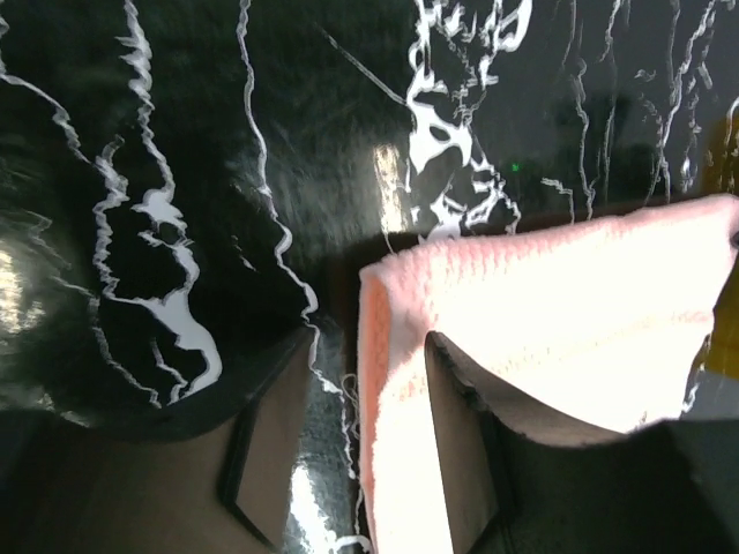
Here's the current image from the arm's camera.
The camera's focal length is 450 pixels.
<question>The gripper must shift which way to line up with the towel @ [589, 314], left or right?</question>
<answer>right</answer>
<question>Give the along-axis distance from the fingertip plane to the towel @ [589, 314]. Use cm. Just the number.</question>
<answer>4.5</answer>
